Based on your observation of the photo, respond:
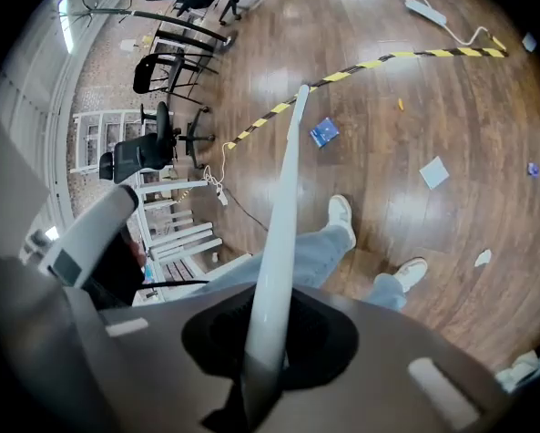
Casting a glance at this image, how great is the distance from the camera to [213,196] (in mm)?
1420

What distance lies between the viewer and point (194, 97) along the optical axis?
54.30 inches

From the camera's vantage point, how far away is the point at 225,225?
4.543 feet

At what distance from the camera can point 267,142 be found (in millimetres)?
801

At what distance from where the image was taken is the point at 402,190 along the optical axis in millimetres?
410

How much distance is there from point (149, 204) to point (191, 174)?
1.655 metres

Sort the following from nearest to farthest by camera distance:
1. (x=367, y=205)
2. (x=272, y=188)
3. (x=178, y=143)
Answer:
1. (x=367, y=205)
2. (x=272, y=188)
3. (x=178, y=143)

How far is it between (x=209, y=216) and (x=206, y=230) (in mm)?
184

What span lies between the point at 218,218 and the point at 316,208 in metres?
1.120

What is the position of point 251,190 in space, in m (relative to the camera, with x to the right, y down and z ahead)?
(-0.135, -0.188, 0.996)

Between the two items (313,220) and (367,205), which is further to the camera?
(313,220)

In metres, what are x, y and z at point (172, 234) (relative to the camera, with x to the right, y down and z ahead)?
(-1.015, 0.192, 1.267)

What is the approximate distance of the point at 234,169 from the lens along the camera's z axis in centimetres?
107.5

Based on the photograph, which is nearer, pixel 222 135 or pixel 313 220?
pixel 313 220

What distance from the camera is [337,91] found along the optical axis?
459 mm

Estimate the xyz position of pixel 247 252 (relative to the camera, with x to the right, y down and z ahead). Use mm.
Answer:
(-209, 326, 1233)

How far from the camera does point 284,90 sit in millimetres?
624

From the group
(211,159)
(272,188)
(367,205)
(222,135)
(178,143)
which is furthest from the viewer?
(178,143)

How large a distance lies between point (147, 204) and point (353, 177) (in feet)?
11.675

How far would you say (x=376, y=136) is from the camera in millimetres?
423

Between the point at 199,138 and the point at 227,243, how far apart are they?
1.142m

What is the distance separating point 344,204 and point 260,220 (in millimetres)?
603
